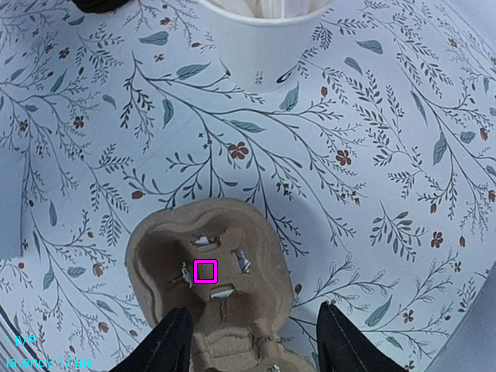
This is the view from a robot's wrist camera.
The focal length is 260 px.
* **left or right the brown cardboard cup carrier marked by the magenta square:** Left.
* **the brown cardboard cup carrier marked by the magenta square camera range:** 203 mm.
